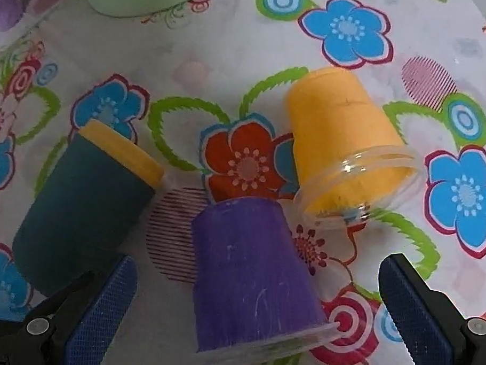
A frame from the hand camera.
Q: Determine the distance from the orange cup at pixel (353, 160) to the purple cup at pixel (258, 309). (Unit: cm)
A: 7.9 cm.
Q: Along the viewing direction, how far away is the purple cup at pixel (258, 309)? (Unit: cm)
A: 12.9 cm.
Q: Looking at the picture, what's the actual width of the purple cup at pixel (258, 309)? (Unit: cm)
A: 5.6 cm.
